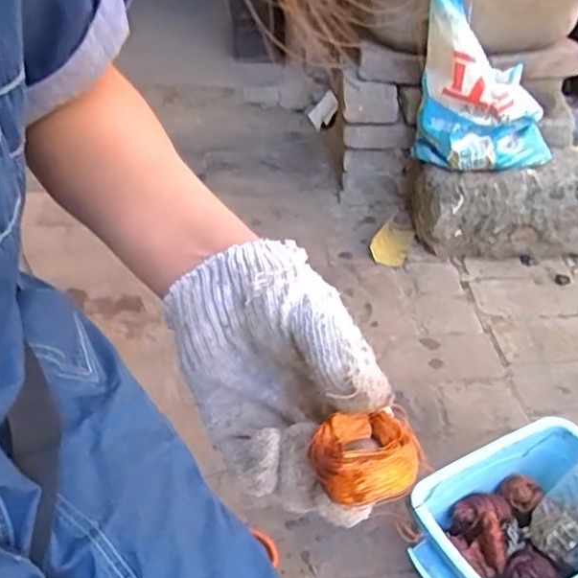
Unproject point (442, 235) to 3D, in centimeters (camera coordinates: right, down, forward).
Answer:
(31.6, -10.3, 131.7)

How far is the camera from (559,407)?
102.9 centimetres

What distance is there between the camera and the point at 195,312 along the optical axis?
29.2 centimetres

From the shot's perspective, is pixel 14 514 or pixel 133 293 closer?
pixel 14 514

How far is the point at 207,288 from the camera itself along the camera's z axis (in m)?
0.295

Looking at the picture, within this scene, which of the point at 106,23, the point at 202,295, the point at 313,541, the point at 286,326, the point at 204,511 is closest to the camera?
the point at 286,326

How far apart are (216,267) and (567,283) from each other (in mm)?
1184

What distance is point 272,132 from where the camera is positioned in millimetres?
1836

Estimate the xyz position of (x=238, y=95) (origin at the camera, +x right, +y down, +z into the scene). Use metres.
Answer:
(-0.143, -0.531, 1.875)

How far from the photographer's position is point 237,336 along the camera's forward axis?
0.283m

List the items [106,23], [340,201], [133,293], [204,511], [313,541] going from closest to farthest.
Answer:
[106,23], [204,511], [313,541], [133,293], [340,201]

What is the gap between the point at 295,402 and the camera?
0.282 m

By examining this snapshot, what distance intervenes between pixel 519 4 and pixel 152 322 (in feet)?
3.087

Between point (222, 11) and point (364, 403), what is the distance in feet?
6.098

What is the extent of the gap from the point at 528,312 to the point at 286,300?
1102mm

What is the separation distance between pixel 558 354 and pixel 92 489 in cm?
96.5

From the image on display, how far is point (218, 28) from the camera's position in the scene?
6.213 feet

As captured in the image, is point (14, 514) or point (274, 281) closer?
point (274, 281)

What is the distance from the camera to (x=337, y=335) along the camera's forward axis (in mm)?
246

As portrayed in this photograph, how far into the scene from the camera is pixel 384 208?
1.493 m

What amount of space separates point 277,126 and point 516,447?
1290 mm

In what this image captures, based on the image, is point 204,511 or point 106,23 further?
point 204,511

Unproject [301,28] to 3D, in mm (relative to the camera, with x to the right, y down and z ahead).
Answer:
(35, -696, 1845)
